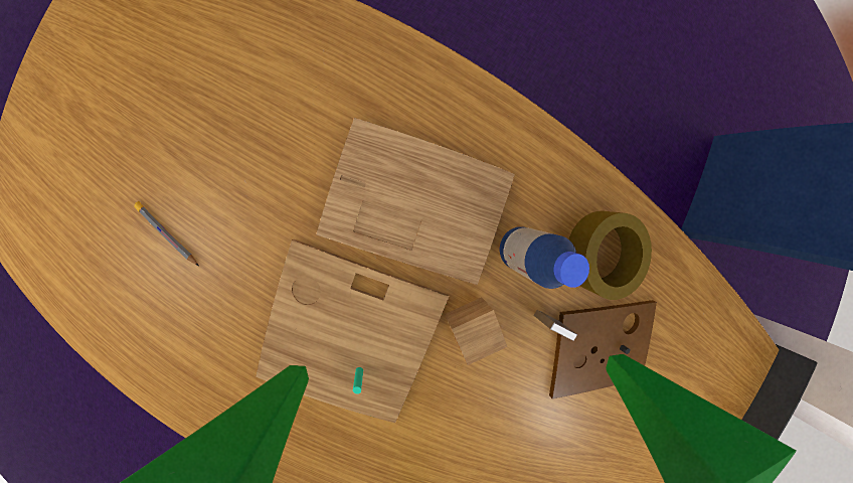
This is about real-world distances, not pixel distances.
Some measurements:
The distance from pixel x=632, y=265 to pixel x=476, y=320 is 228 mm.
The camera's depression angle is 80°.
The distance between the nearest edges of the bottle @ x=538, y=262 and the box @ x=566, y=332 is 58 mm.
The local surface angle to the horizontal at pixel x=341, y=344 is 0°.
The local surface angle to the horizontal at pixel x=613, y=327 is 0°.
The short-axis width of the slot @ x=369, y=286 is 20 mm.
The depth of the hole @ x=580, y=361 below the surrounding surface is 3 mm.
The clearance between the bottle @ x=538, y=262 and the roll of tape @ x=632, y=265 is 39 mm.
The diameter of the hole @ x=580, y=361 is 22 mm.
